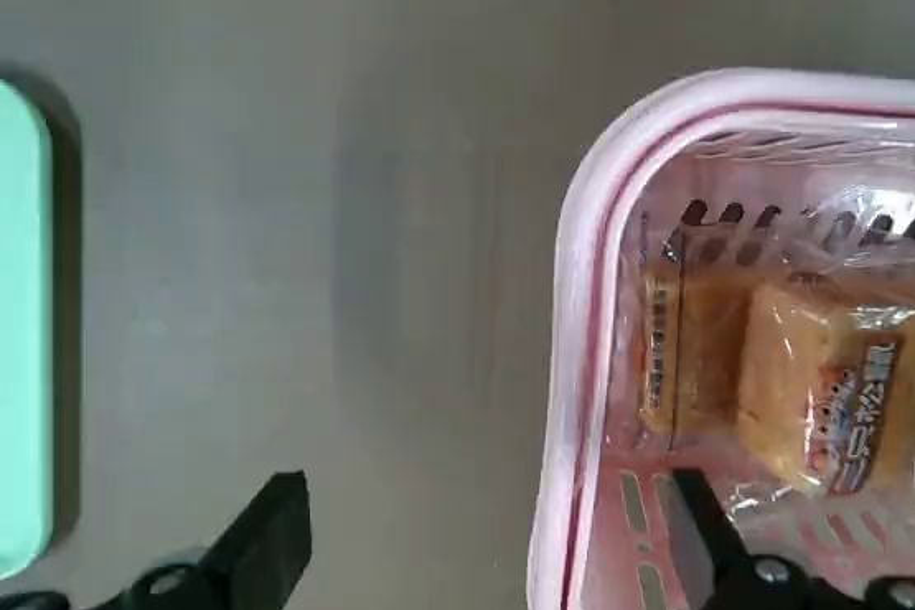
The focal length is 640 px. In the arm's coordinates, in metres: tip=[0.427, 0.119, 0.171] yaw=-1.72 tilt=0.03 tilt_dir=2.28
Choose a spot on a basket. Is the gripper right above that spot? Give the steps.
Basket: pixel (755, 119)
Spot straight below the gripper: (520, 315)
Gap right in the image ≈ 0.064 m
Gap up in the image ≈ 0.086 m
Image right, in the arm's axes = (cos(yaw), sin(yaw)) = (cos(-1.72), sin(-1.72)) = (-0.149, -0.989)
Image up, in the arm's axes = (-sin(yaw), cos(yaw)) = (0.989, -0.149)
Move = gap right * image right + gap up * image up = 0.064 * (-0.149, -0.989) + 0.086 * (0.989, -0.149) = (0.076, -0.076) m
Target = tip + move = (0.427, 0.119) + (0.076, -0.076) = (0.503, 0.043) m
Length of the move = sqrt(0.076^2 + (-0.076)^2) = 0.107 m
Lined up (within 0.02 m)? 0.107 >= 0.02, so no
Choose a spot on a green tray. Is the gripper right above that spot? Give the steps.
Green tray: pixel (27, 408)
Spot straight below the gripper: (520, 315)
Gap right in the image ≈ -0.259 m
Gap up in the image ≈ -0.049 m
Image right, in the arm's axes = (cos(yaw), sin(yaw)) = (cos(-1.72), sin(-1.72)) = (-0.149, -0.989)
Image up, in the arm's axes = (-sin(yaw), cos(yaw)) = (0.989, -0.149)
Move = gap right * image right + gap up * image up = -0.259 * (-0.149, -0.989) + (-0.049) * (0.989, -0.149) = (-0.010, 0.263) m
Target = tip + move = (0.427, 0.119) + (-0.010, 0.263) = (0.417, 0.382) m
Length of the move = sqrt((-0.010)^2 + 0.263^2) = 0.263 m
Lined up (within 0.02 m)? 0.263 >= 0.02, so no
